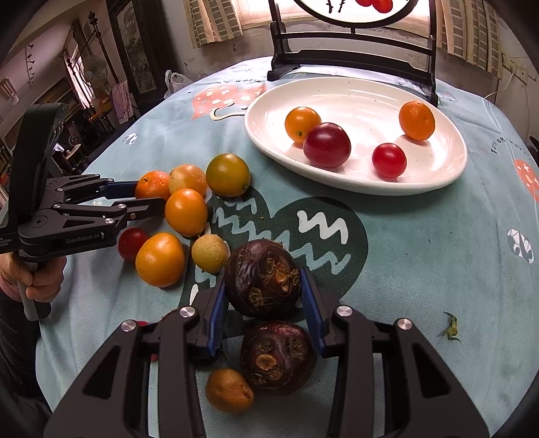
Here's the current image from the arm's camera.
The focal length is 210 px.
If someone viewed this photo upside down, would the small yellow fruit at (208, 251) look lower than the red tomato at (390, 163) to them? Answer: no
Poking the red tomato at (390, 163) so it drifts toward the small yellow fruit at (208, 251): right or left side, as the camera sees it? Answer: right
